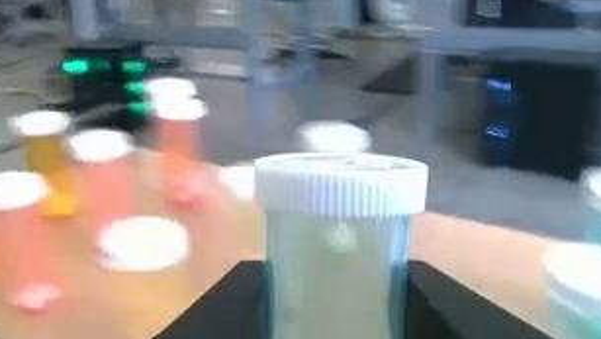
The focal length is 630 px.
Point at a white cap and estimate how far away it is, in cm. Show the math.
Location: (341, 185)
Opposite edges: (255, 186), (425, 186)
Size in the image = 425 - 255 = 170 px
Physical size: about 2.6 cm
Depth = focal length * physical size / size in the image = 630 * 2.6 / 170 = 9.6 cm
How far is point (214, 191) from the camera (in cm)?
39.7
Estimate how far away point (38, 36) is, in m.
5.15
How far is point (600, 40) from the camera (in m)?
2.80
